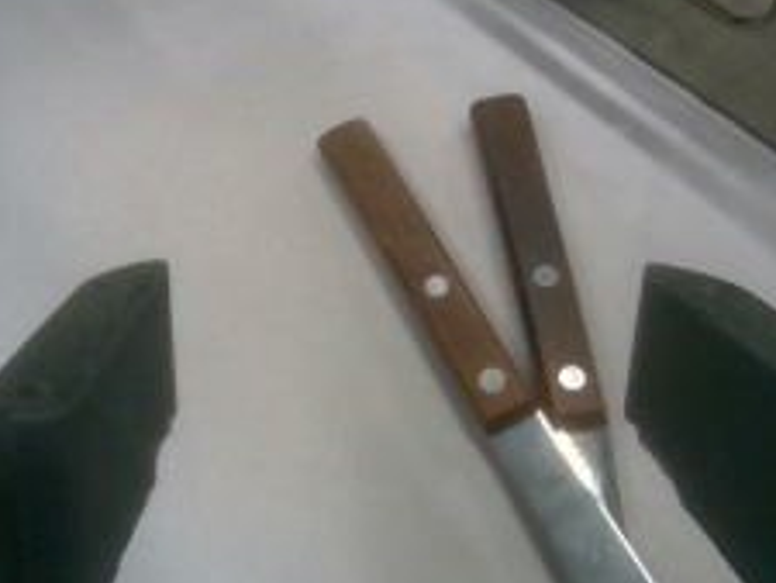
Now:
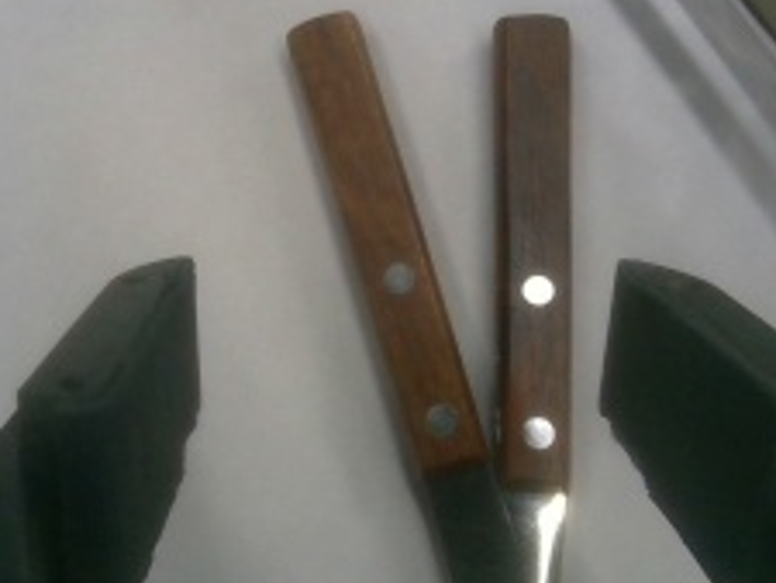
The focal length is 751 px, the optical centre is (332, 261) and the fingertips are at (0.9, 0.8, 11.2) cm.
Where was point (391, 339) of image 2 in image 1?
[438, 331]
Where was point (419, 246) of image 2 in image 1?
[447, 264]
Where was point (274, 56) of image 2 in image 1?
[309, 162]
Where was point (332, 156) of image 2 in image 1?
[367, 215]
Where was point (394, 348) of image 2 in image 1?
[442, 337]
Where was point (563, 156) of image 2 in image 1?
[542, 182]
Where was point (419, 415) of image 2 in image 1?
[472, 381]
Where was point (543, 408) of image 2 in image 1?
[571, 359]
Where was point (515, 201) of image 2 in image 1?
[513, 221]
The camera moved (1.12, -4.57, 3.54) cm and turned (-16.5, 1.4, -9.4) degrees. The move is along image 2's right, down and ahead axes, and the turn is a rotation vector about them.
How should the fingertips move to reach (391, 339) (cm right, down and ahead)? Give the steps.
Match in image 1: (438, 331)
Lens distortion: small
Corrected for the turn = (438, 331) rotated by (16.5, -1.4, 9.4) degrees = (425, 129)
Shift in y = 129 - 339 = -210 px
Pixels from centre = 129 - 261 = -132 px
Depth = (focal length · move down - pixels from centre · move ahead) / shift = (751 · (-4.57) - (-132) · 3.54) / (-210) = (-3432.07 - (-467.28)) / (-210) = -2964.79 / (-210) = 14.1 cm
Right of the camera = (x - centre x) · depth / focal length = (391 - 332) · 14.1 / 751 = 1.1 cm
Down from the camera = (y - centre y) · depth / focal length = (339 - 261) · 14.1 / 751 = 1.5 cm
From the fingertips = (right, down, depth) - fingertips = (1.1, 1.5, 14.1) - (0.9, 0.8, 11.2) = (0.2, 0.7, 2.9) cm
Between the fingers? no
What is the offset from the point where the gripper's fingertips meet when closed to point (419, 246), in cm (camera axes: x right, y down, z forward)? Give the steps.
Match in image 1: (447, 264)
Lens distortion: small
Corrected for the turn = (447, 264) rotated by (16.5, -1.4, 9.4) degrees = (448, 62)
Shift in y = 62 - 246 = -184 px
Pixels from centre = 62 - 261 = -199 px
Depth = (focal length · move down - pixels from centre · move ahead) / shift = (751 · (-4.57) - (-199) · 3.54) / (-184) = (-3432.07 - (-704.46)) / (-184) = -2727.61 / (-184) = 14.8 cm
Right of the camera = (x - centre x) · depth / focal length = (419 - 332) · 14.8 / 751 = 1.7 cm
Down from the camera = (y - centre y) · depth / focal length = (246 - 261) · 14.8 / 751 = -0.3 cm
From the fingertips = (right, down, depth) - fingertips = (1.7, -0.3, 14.8) - (0.9, 0.8, 11.2) = (0.8, -1.1, 3.6) cm
Between the fingers? no
